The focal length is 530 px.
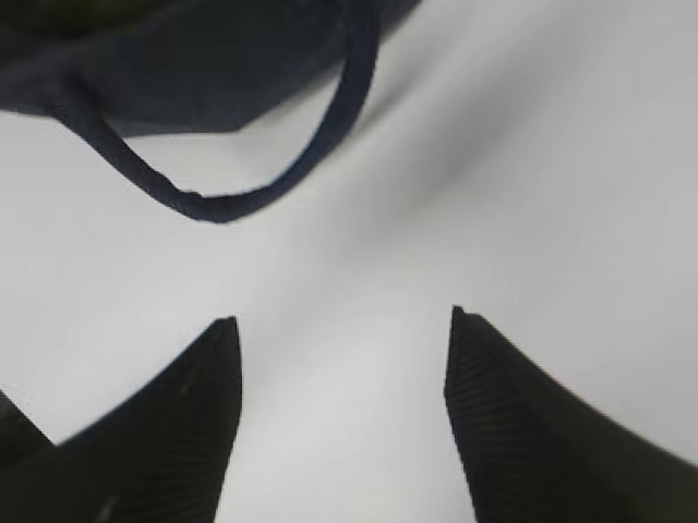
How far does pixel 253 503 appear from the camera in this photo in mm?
358

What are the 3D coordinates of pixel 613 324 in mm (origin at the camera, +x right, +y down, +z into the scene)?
(179, 56, 368)

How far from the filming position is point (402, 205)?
0.358 meters

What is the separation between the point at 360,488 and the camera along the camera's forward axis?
362mm

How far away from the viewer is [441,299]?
0.362 m

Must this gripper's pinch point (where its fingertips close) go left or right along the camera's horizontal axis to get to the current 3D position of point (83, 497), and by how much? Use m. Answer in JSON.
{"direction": "left", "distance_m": 0.028}

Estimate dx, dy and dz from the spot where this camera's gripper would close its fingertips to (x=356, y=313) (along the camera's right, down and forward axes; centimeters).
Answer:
(0.4, 2.3, 23.8)

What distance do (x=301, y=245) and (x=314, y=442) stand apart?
5.22 inches

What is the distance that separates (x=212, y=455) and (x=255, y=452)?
0.284m

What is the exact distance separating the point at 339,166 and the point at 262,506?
23.2 cm

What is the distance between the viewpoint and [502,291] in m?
0.364

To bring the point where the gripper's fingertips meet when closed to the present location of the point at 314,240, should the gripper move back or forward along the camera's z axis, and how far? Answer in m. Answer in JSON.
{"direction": "forward", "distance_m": 0.234}

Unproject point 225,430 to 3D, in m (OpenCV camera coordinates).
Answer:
(-0.024, 0.037, 0.104)

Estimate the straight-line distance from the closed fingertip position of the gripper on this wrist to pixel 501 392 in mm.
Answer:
41

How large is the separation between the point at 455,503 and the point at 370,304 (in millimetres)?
148

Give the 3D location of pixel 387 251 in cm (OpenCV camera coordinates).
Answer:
(2.4, 0.6, 35.9)

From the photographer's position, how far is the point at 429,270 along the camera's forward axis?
361mm

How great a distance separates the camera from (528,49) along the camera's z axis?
0.363 meters

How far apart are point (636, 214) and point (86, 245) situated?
1.200 feet

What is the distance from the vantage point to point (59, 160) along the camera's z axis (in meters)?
0.347

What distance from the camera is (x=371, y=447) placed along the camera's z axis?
1.187 ft

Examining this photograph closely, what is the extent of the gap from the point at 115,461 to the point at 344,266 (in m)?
0.291
